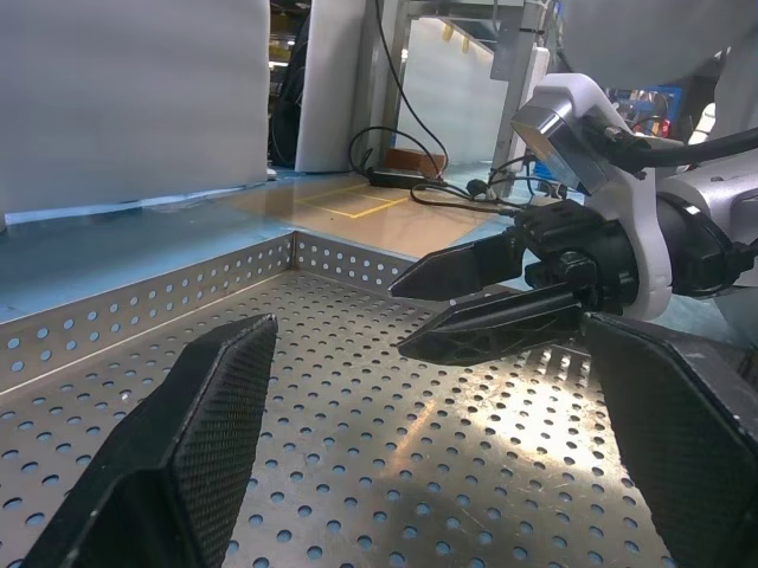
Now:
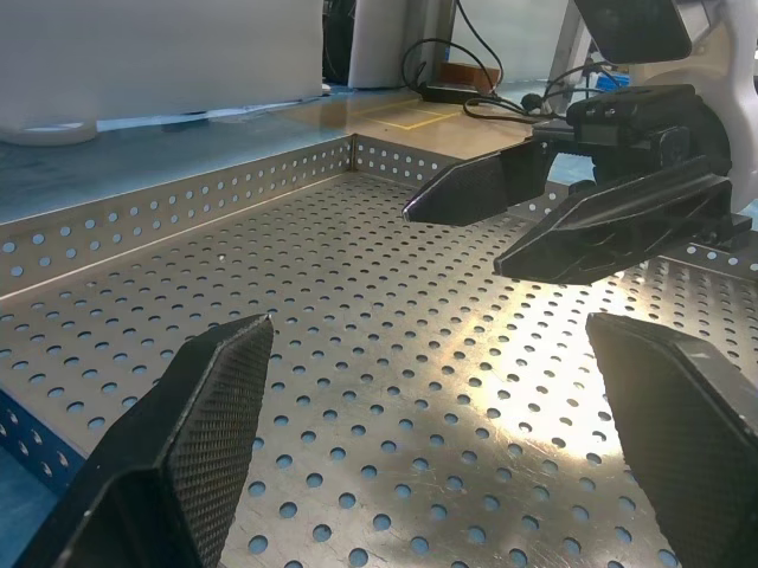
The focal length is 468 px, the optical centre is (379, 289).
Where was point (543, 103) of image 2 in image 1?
[487, 189]
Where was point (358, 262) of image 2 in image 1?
[293, 392]
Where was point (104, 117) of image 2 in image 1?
[19, 210]
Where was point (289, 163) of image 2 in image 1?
[221, 268]
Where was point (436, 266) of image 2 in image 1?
[383, 393]
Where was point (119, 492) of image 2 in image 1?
on the gripper
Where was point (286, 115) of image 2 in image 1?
[227, 203]
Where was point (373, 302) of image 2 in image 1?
[308, 451]
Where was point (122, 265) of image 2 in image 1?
out of view
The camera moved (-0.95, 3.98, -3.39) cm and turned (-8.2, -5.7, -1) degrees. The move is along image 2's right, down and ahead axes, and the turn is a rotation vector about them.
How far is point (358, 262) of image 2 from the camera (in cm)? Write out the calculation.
Same point in image 1: (293, 392)
Lens distortion: small
With the camera's turn undone = (293, 392) rotated by (8.2, 5.7, 1) degrees = (341, 321)
Parallax in y = 321 − 262 = 59 px
Pixels from centre = 321 − 289 = 32 px
Depth = (focal length × move down − pixels from centre × move ahead) / parallax = (468 × 3.98 − 32 × (-3.39)) / 59 = (1862.64 − (-108.48)) / 59 = 1971.12 / 59 = 33.4 cm
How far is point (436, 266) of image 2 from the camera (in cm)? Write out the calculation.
Same point in image 1: (383, 393)
Lens distortion: small
With the camera's turn undone = (383, 393) rotated by (8.2, 5.7, 1) degrees = (428, 325)
Parallax in y = 325 − 266 = 59 px
Pixels from centre = 325 − 289 = 36 px
Depth = (focal length × move down − pixels from centre × move ahead) / parallax = (468 × 3.98 − 36 × (-3.39)) / 59 = (1862.64 − (-122.04)) / 59 = 1984.68 / 59 = 33.6 cm
